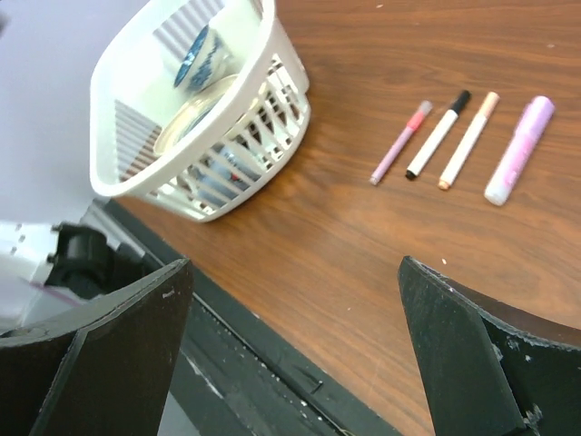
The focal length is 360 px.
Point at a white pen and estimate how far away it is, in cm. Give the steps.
Position in the image: (467, 144)
Endpoints: (442, 188), (495, 94)
Span in pixels = √((495 - 442)² + (188 - 94)²) = 108 px
Real span ≈ 12.3 cm
Distance = focal length × real span / span in pixels = 360 × 12.3 / 108 = 41.0 cm
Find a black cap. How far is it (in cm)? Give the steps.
Position in the image: (465, 95)
Endpoints: (454, 111), (468, 92)
Span in pixels = √((468 - 454)² + (111 - 92)²) = 24 px
Real span ≈ 2.9 cm
Distance = focal length × real span / span in pixels = 360 × 2.9 / 24 = 43.5 cm
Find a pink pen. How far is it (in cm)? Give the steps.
Position in the image: (537, 113)
Endpoints: (490, 202), (546, 97)
Span in pixels = √((546 - 490)² + (202 - 97)²) = 119 px
Real span ≈ 11.9 cm
Distance = focal length × real span / span in pixels = 360 × 11.9 / 119 = 36.0 cm
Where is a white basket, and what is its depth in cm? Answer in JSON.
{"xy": [136, 102], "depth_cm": 64.4}
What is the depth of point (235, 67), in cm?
65.0
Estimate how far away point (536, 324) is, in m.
0.081
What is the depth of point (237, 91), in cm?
37.6
